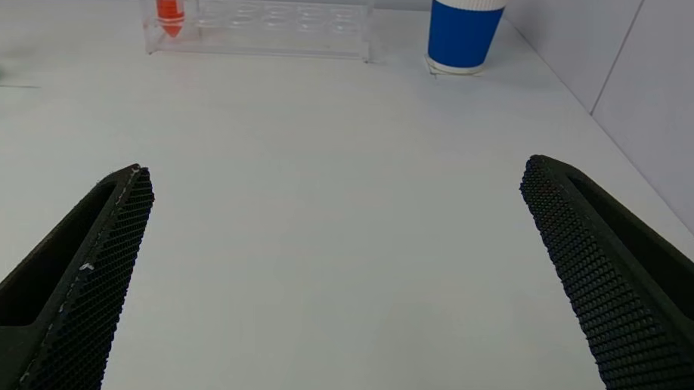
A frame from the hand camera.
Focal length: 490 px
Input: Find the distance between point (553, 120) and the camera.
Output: 45.7 centimetres
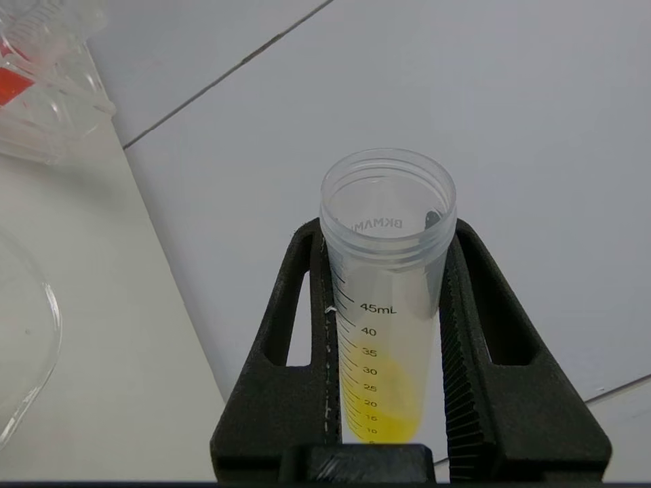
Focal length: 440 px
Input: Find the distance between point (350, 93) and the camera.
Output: 39.2 centimetres
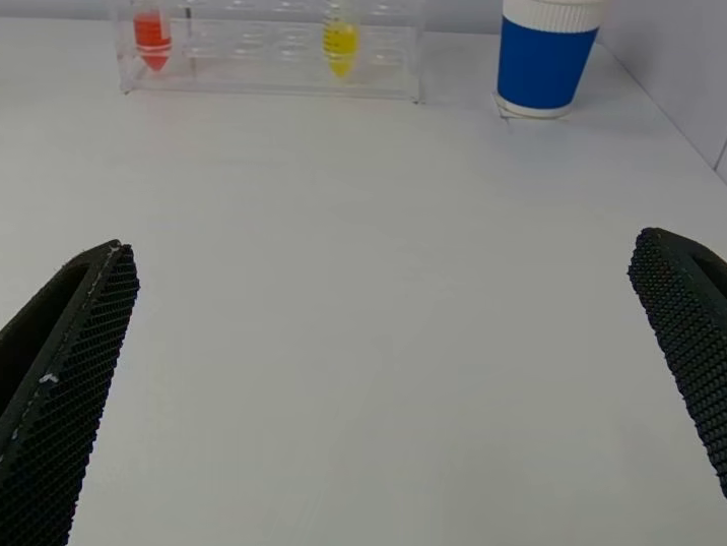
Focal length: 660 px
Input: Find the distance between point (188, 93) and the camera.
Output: 51.7 centimetres
